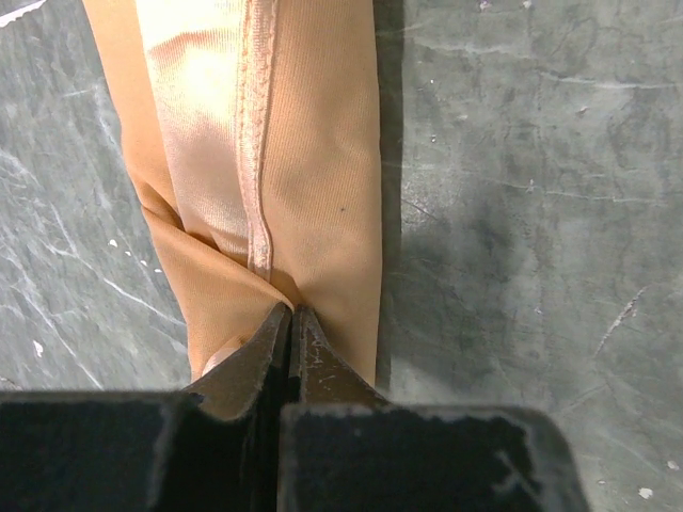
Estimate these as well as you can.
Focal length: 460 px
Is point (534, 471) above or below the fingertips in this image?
below

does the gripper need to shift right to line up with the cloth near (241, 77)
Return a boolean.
false

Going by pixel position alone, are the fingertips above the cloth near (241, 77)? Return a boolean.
false

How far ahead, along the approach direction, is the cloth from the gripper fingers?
~19 millimeters

